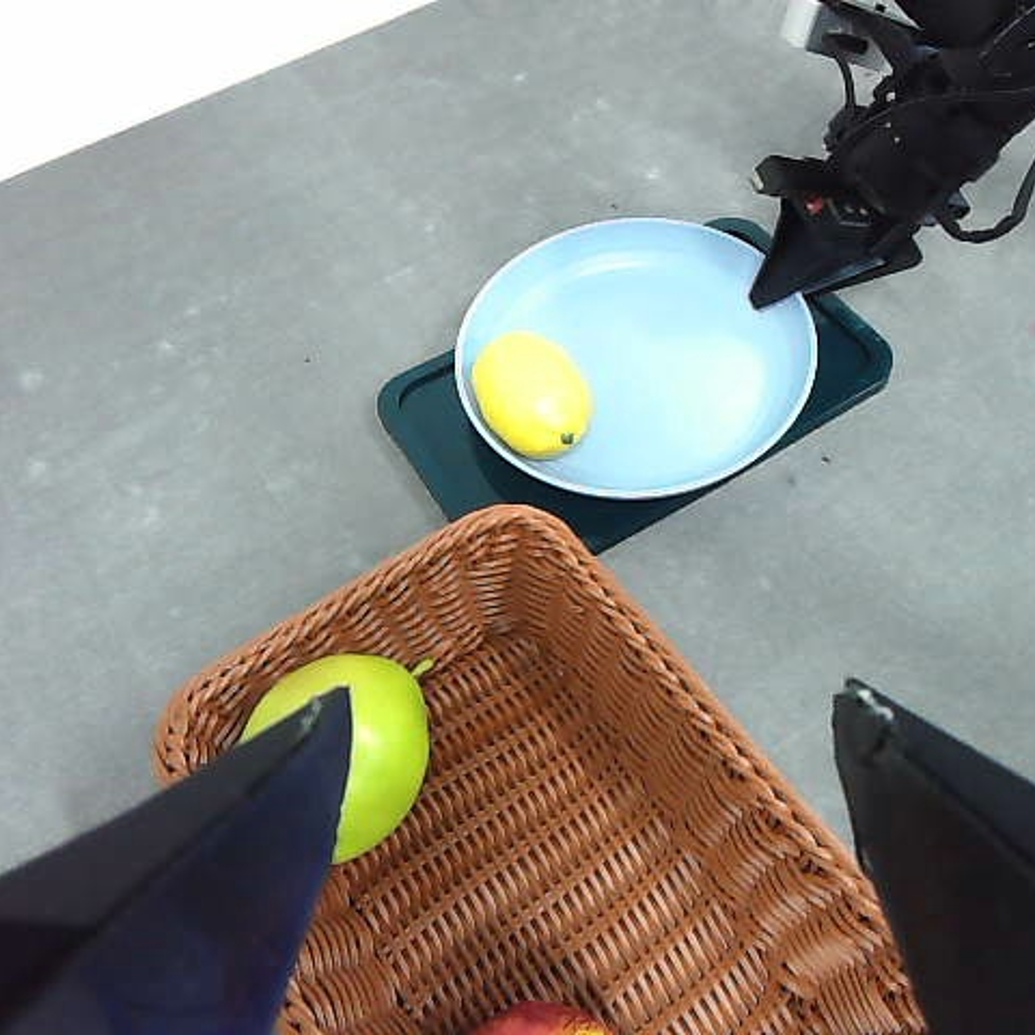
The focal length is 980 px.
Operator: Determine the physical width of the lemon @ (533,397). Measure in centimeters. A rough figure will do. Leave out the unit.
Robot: 6
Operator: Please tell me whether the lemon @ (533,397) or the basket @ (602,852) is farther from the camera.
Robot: lemon
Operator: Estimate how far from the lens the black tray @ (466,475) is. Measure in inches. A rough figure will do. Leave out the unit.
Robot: 21
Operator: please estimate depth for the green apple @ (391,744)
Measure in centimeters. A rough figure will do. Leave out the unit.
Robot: 39
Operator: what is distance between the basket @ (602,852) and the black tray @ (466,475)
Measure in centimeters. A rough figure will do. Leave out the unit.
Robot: 44
